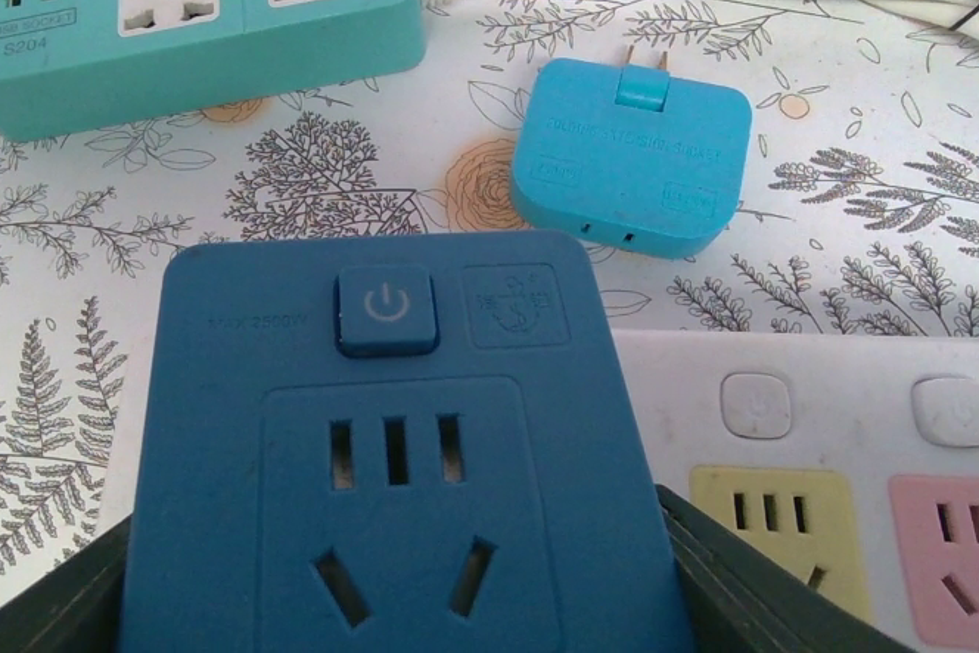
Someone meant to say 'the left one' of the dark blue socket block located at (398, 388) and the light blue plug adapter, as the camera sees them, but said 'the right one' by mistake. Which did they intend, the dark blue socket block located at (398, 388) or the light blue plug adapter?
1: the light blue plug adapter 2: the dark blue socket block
2
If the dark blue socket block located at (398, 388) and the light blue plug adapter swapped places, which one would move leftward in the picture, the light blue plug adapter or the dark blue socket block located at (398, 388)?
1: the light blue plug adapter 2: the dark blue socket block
1
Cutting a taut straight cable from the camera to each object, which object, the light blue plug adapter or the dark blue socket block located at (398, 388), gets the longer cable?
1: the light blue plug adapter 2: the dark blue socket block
1
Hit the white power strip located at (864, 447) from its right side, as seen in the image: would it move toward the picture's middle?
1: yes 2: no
1
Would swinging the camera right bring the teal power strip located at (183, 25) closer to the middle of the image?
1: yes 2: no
2
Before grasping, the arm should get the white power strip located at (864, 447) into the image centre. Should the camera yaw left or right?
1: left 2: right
2
